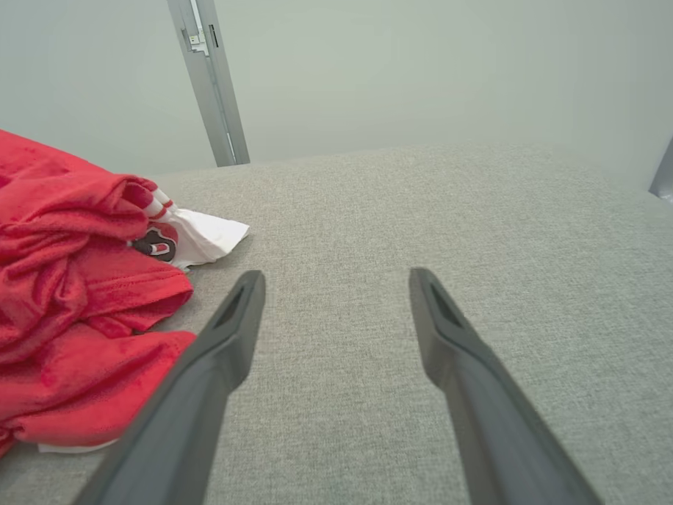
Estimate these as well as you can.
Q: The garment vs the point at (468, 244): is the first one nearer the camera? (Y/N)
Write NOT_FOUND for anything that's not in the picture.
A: Y
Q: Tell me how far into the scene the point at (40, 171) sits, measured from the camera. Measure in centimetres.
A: 21.0 cm
